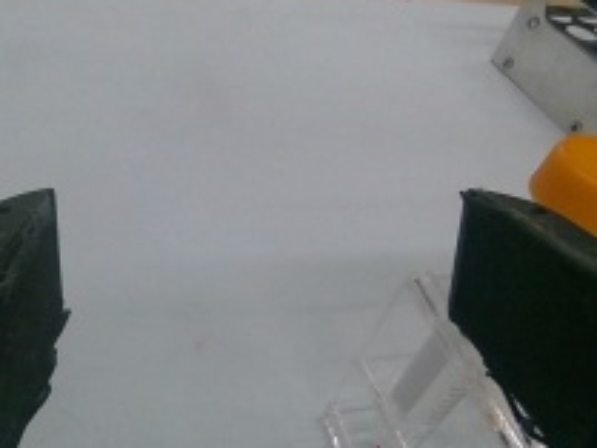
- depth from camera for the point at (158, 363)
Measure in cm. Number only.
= 20.7
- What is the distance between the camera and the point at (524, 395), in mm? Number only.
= 90
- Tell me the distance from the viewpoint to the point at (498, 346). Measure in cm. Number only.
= 9.4
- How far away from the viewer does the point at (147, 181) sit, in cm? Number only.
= 27.3
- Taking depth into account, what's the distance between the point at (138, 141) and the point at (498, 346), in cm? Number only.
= 23.0
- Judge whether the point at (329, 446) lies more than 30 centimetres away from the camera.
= no
